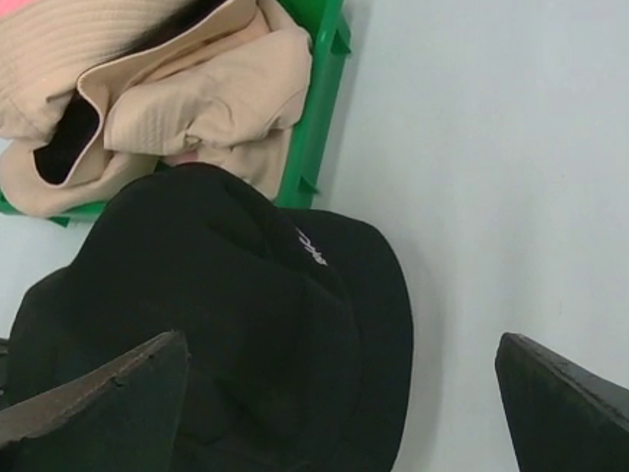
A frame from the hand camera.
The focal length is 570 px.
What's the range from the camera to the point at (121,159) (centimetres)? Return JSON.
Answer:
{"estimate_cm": 51.7}
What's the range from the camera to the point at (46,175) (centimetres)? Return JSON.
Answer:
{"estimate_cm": 52.3}
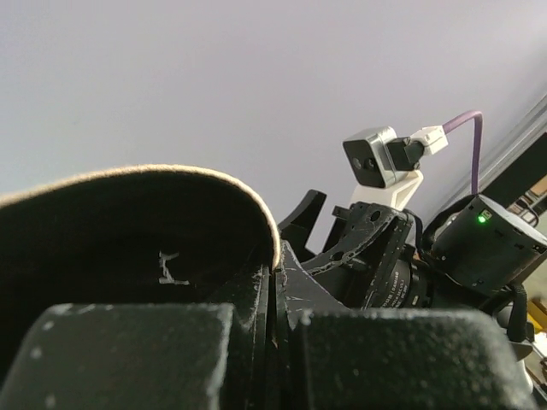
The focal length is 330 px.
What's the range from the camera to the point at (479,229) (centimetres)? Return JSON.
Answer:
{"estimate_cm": 22.8}
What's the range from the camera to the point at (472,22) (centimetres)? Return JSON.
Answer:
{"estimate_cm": 50.4}
